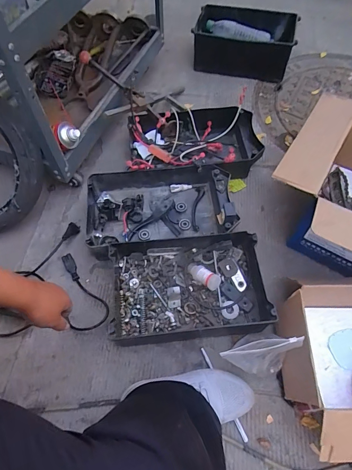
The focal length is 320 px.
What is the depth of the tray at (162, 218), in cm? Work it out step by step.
Edges: (86, 220), (228, 189)
True span ≈ 36.2 cm
Span in pixels = sqrt((228 - 86)^2 + (220 - 189)^2) = 145 px
Distance = focal length * true span / span in pixels = 320 * 36.2 / 145 = 79.9 cm
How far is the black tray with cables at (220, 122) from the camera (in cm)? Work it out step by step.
Edges: (139, 116), (248, 173)
True span ≈ 35.3 cm
Span in pixels = sqrt((248 - 139)^2 + (173 - 116)^2) = 123 px
Distance = focal length * true span / span in pixels = 320 * 35.3 / 123 = 91.8 cm
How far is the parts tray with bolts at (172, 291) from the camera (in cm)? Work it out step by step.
Edges: (113, 324), (275, 309)
True span ≈ 36.1 cm
Span in pixels = sqrt((275 - 113)^2 + (324 - 309)^2) = 163 px
Distance = focal length * true span / span in pixels = 320 * 36.1 / 163 = 70.9 cm
